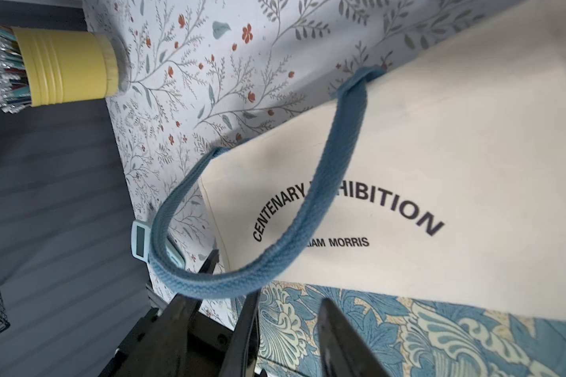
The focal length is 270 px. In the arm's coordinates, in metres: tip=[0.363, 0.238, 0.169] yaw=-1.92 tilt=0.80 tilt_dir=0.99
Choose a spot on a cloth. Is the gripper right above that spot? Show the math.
Cloth: pixel (245, 17)
Going straight down, the gripper lands at: (384, 204)
Error right in the image ≈ -0.167 m
Error up in the image ≈ 0.128 m
Image right, in the arm's axes = (cos(yaw), sin(yaw)) = (cos(-1.92), sin(-1.92)) = (-0.342, -0.940)
Image up, in the arm's axes = (-sin(yaw), cos(yaw)) = (0.940, -0.342)
Move = error right × image right + error up × image up = -0.167 × (-0.342, -0.940) + 0.128 × (0.940, -0.342) = (0.177, 0.113) m
New position = tip + move = (0.363, 0.238) + (0.177, 0.113) = (0.540, 0.351) m
Length of the move = √(0.177² + 0.113²) = 0.210 m
Lined up (within 0.02 m)? 0.210 ≥ 0.02, so no
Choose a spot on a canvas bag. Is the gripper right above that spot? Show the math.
Canvas bag: pixel (488, 208)
Going straight down, the gripper lands at: (384, 204)
Error right in the image ≈ 0.050 m
Error up in the image ≈ 0.012 m
Image right, in the arm's axes = (cos(yaw), sin(yaw)) = (cos(-1.92), sin(-1.92)) = (-0.342, -0.940)
Image up, in the arm's axes = (-sin(yaw), cos(yaw)) = (0.940, -0.342)
Move = error right × image right + error up × image up = 0.050 × (-0.342, -0.940) + 0.012 × (0.940, -0.342) = (-0.006, -0.051) m
New position = tip + move = (0.363, 0.238) + (-0.006, -0.051) = (0.357, 0.187) m
Length of the move = √((-0.006)² + (-0.051)²) = 0.051 m
Lined up (within 0.02 m)? 0.051 ≥ 0.02, so no
